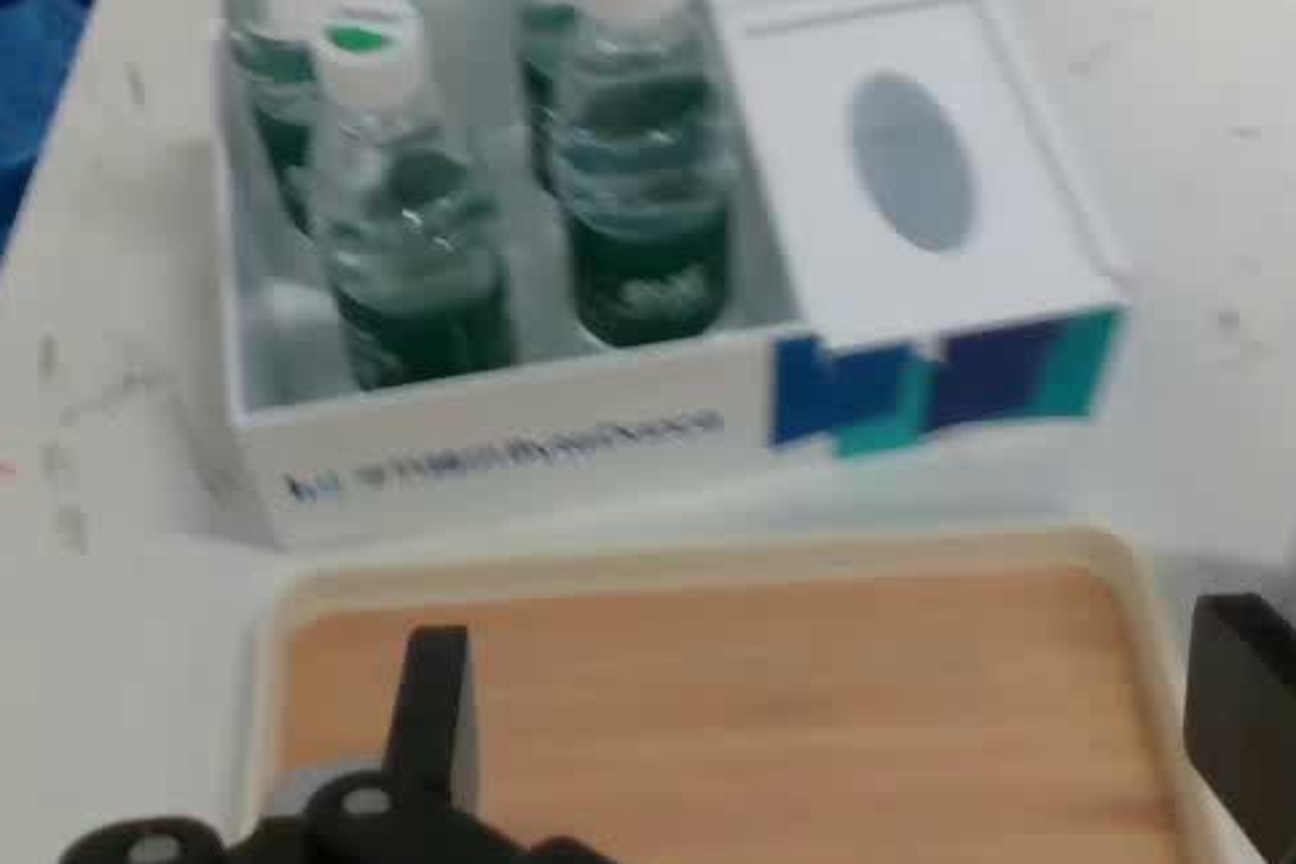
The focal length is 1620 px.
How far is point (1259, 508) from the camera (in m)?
0.57
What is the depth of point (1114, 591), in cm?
54.5
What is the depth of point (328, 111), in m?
0.47
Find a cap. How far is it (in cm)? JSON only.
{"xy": [371, 41], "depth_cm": 44.9}
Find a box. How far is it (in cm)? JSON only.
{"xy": [924, 261], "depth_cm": 54.8}
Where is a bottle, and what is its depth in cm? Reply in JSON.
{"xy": [406, 213], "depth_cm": 48.6}
